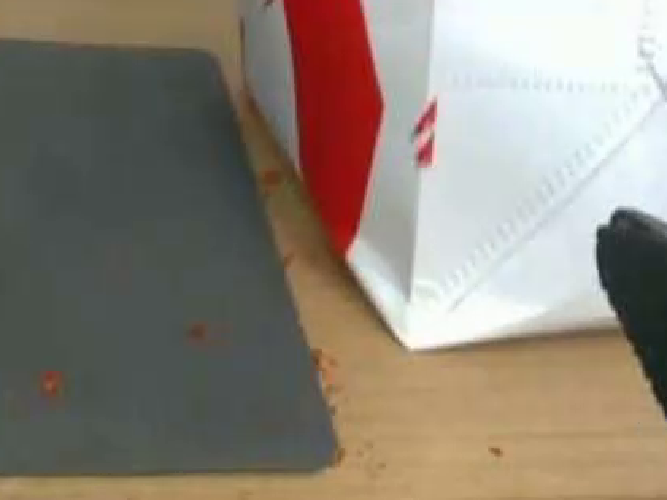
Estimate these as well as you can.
The depth at the table near <462, 457> is 12.2 inches.
Relative to the camera, the surface at <461, 237> sits at a depth of 13.6 inches.
The camera is separated from the surface at <420, 405> by 13.0 inches.
Comparing how far the surface at <245, 435> and the surface at <91, 51> are from the camera, the nearer is the surface at <245, 435>.
Between the surface at <420, 405> and the table near <462, 457>, the distance is 1.1 inches.
When the surface at <348, 153> and the surface at <35, 494> are compared by camera distance, the farther is the surface at <348, 153>.
